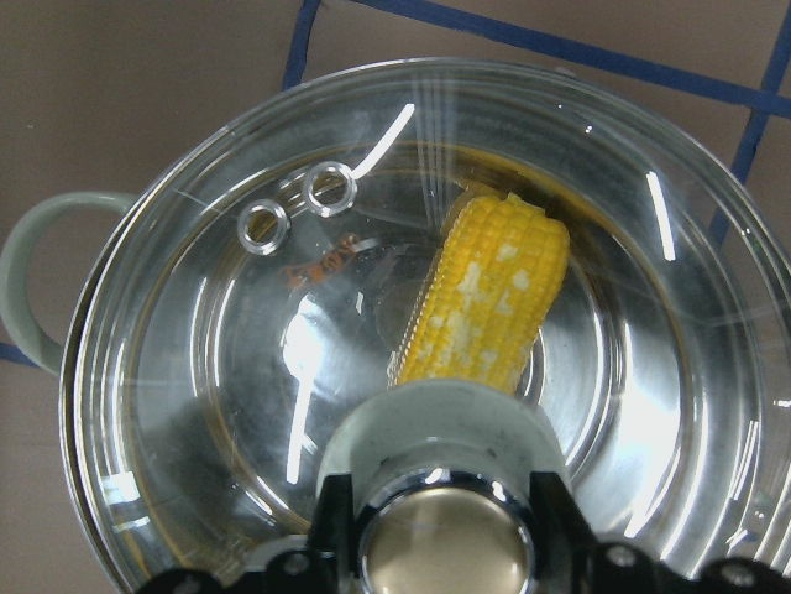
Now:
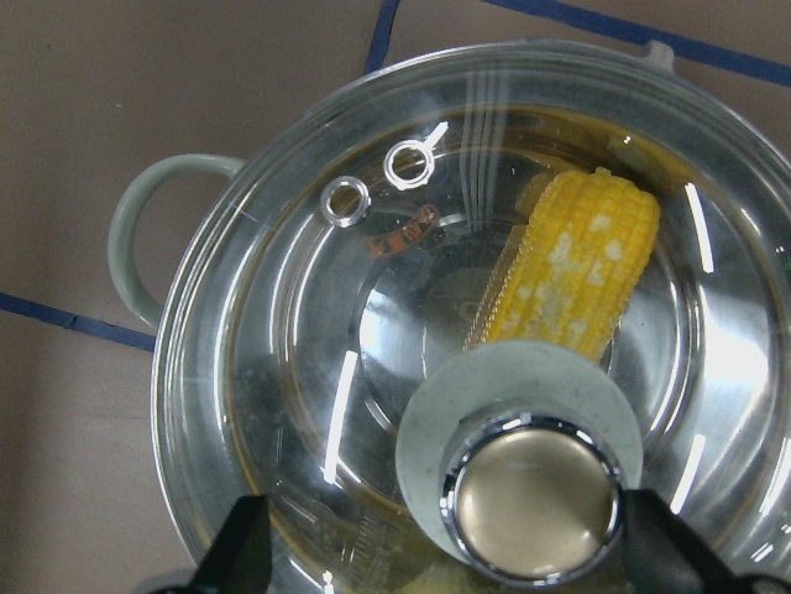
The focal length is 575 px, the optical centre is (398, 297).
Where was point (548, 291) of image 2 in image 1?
[458, 321]
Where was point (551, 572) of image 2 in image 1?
out of view
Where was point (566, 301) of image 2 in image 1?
[477, 330]
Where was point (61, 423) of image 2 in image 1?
out of view
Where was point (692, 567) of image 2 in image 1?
on the gripper
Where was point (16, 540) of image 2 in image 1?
out of view
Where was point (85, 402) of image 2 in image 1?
[13, 431]
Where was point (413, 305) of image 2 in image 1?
[338, 327]
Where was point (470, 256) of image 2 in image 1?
[394, 277]
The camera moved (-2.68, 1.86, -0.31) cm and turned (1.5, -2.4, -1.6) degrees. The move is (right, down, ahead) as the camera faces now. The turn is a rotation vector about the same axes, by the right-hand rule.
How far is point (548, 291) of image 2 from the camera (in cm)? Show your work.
Same point in image 1: (458, 321)
Lens distortion: small
Corrected for the turn = (458, 321) rotated by (-1.5, 2.4, 1.6) degrees = (482, 338)
Disparity in x = 482 − 548 = -66 px
Pixels from centre = 482 − 398 = 84 px
Depth = (focal length × move right − pixels from centre × move ahead) / disparity = (575 × (-2.68) − 84 × (-0.31)) / (-66) = (-1541 − (-26.04)) / (-66) = -1514.96 / (-66) = 23.0 cm
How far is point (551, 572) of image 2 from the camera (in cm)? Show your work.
Same point in image 1: out of view, so can't triangulate
Depth by eye ≈ 13.9 cm
